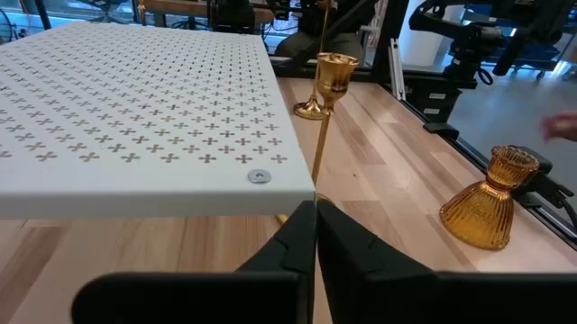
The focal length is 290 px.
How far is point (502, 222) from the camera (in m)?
0.30
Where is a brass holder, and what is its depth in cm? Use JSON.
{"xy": [307, 109], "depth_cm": 54.1}
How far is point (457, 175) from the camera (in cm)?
42.9
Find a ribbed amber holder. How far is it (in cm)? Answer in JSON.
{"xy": [478, 211], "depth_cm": 30.5}
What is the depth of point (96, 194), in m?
0.11
